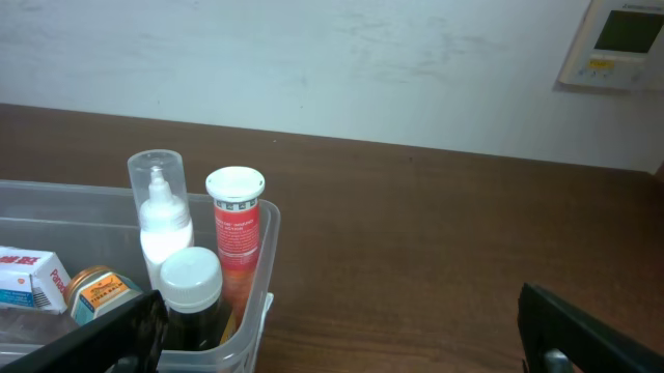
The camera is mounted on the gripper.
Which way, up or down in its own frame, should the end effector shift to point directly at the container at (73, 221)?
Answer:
down
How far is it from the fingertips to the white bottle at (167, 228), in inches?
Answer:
approximately 5.8 in
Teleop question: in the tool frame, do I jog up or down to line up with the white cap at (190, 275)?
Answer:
down
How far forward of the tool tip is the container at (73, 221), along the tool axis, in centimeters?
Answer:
approximately 15.1 cm
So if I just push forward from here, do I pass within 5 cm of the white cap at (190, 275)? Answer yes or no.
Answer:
no
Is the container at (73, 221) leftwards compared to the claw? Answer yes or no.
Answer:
yes
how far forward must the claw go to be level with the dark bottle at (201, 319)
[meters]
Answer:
approximately 0.059 m
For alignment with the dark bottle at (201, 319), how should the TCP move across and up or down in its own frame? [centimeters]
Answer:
left 6.7 cm; down 6.6 cm
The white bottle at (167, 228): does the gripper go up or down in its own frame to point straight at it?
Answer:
down
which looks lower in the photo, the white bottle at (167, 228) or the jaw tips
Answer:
the jaw tips
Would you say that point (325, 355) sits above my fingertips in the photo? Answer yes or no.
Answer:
no
